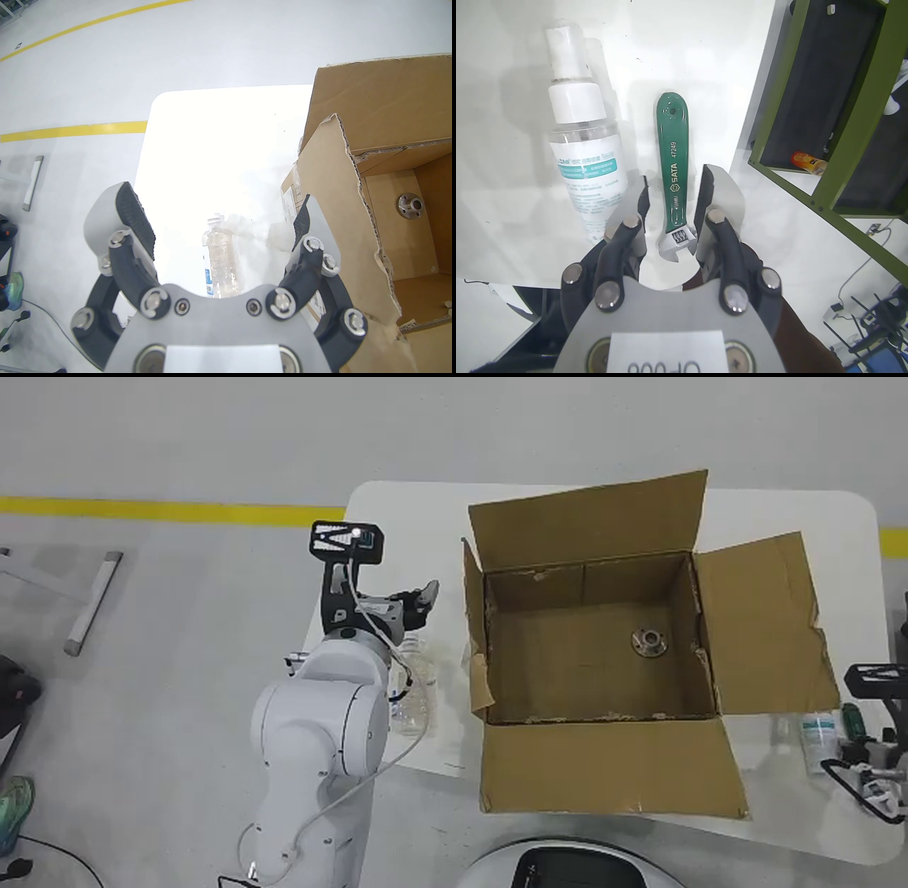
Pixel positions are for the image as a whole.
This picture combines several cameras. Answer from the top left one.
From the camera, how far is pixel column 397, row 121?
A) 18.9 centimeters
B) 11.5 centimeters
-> A
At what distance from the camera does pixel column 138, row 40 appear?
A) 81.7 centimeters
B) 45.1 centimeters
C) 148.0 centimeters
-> C
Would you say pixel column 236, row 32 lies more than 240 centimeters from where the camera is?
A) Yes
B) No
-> B
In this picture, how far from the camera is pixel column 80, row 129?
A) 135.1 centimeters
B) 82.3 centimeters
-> A
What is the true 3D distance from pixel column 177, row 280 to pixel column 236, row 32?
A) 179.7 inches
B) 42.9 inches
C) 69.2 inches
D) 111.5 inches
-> C
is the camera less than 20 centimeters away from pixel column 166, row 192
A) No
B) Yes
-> A
